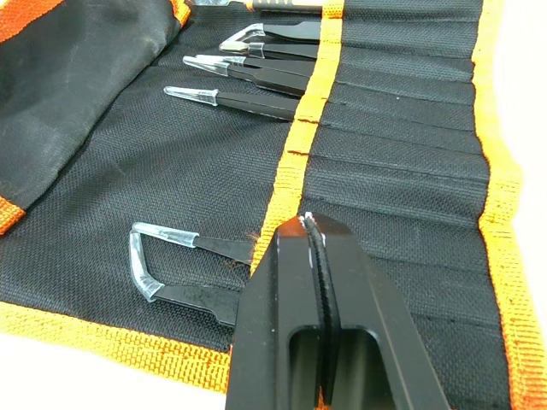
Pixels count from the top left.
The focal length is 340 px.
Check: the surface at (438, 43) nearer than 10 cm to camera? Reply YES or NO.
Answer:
NO
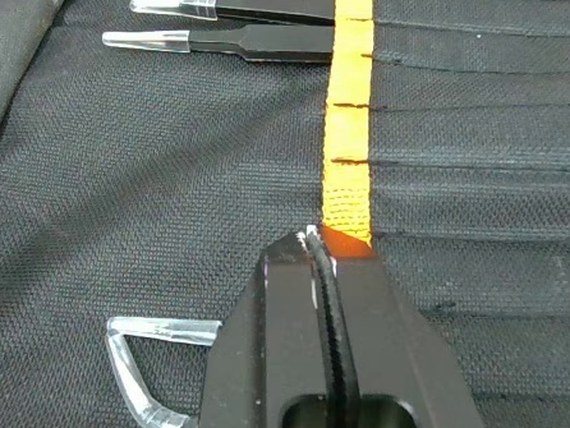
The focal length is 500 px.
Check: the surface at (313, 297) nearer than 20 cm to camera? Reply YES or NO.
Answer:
YES
